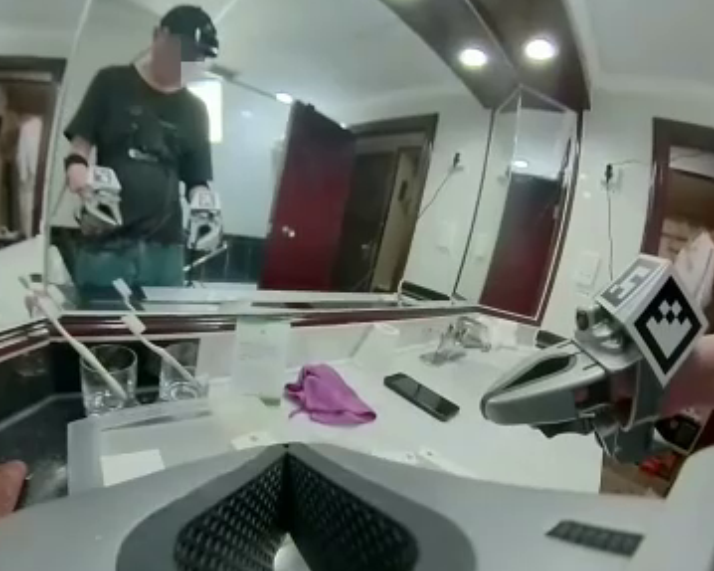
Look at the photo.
Q1. Where along the depth axis is the surface at (x=516, y=311), counting from the camera in centimeters? A rough figure will do.
A1. about 147 centimetres

Q2. is the surface at (x=76, y=470) nearer to camera compared to the surface at (x=303, y=253)
Yes or no?
A2. yes

Q3. Estimate the camera's range to the surface at (x=532, y=219). (in centimeters) A rough figure will do.
A3. about 146 centimetres

Q4. What depth does the camera see the surface at (x=514, y=235) at in centimeters? A rough figure will do.
A4. about 150 centimetres

Q5. Less than 480 centimetres between the lens and the surface at (x=353, y=219)? Yes or no?
A5. yes

Q6. Report the depth value at the surface at (x=460, y=410). (in centimeters) A rough figure will do.
A6. about 65 centimetres

